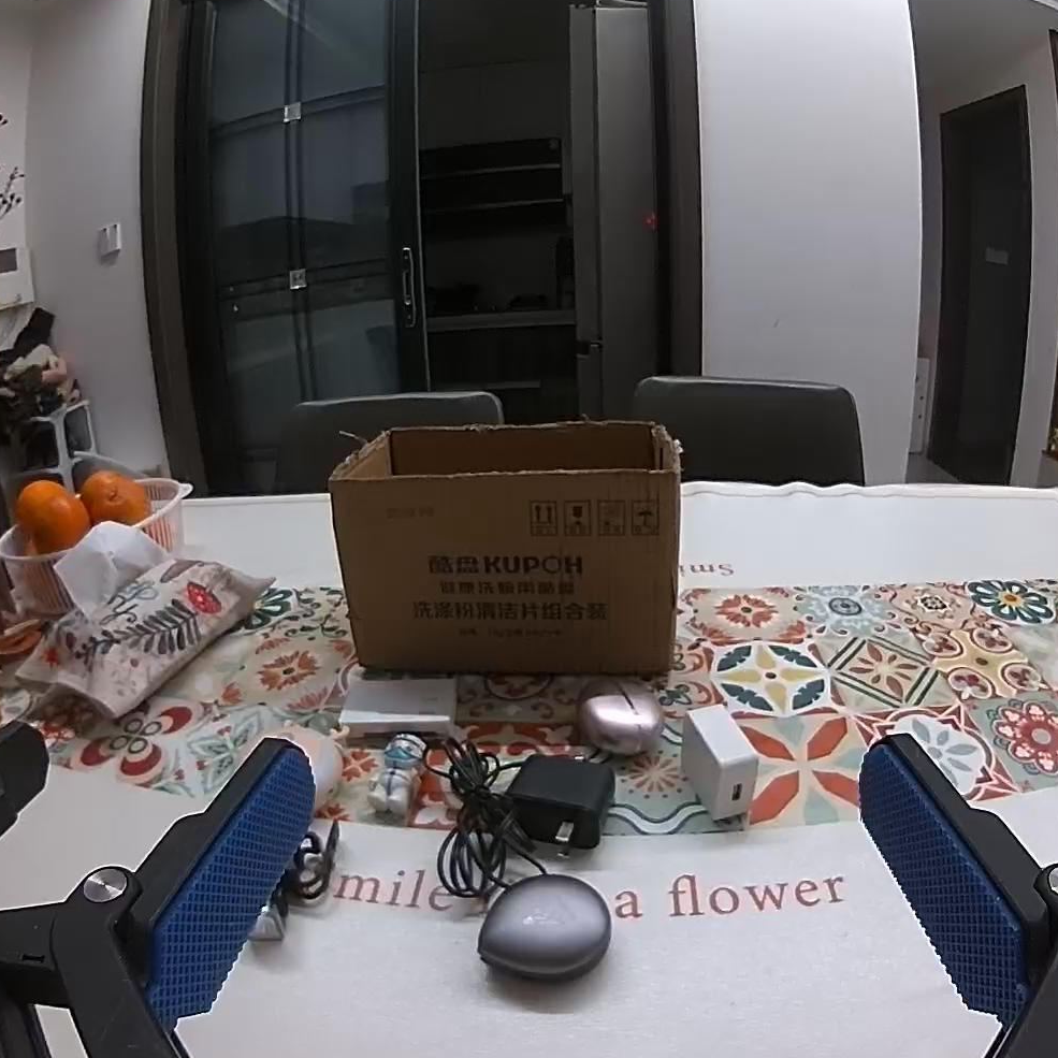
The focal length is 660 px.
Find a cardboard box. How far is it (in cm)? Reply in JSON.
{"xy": [510, 554], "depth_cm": 42.1}
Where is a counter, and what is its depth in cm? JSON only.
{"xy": [682, 1048], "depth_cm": 21.1}
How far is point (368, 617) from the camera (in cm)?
44.6
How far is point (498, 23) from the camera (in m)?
2.60
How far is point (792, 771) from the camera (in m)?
0.36
